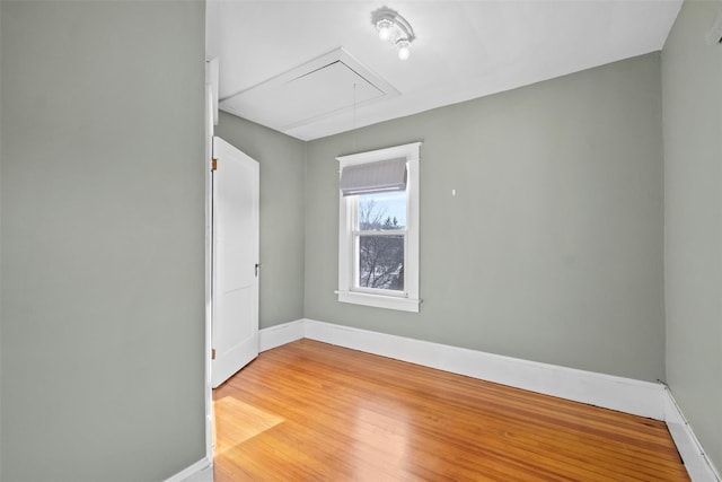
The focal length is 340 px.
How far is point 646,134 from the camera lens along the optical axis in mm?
2385

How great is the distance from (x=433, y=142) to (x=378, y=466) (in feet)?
9.09

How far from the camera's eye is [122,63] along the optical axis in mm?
1408

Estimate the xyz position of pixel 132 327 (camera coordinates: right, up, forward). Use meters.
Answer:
(-0.96, -0.36, 1.42)

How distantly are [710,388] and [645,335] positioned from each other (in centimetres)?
89

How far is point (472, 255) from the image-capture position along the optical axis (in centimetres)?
315

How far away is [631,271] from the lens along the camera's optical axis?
243cm

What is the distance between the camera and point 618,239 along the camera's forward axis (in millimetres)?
2480

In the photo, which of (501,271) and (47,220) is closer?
(47,220)

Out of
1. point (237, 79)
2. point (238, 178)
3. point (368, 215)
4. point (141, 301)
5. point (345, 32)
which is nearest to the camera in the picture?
point (141, 301)

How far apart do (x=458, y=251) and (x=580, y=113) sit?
57.5 inches

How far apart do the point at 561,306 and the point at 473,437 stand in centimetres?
128

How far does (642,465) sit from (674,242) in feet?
4.33

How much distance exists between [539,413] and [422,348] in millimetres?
1187

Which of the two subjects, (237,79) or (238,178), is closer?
(237,79)

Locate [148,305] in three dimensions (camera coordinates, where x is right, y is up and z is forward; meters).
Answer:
(-0.92, -0.28, 1.47)

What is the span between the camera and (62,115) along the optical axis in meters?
1.25

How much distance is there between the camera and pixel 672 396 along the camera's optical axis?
7.14 ft

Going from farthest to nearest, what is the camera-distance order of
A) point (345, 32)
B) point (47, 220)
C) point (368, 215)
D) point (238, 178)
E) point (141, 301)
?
point (368, 215)
point (238, 178)
point (345, 32)
point (141, 301)
point (47, 220)

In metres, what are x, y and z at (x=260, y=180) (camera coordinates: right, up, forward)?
(-1.14, 0.69, 3.83)

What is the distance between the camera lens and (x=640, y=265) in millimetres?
2402

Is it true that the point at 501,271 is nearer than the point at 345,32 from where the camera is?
No

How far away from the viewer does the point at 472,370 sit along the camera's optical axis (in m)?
3.09
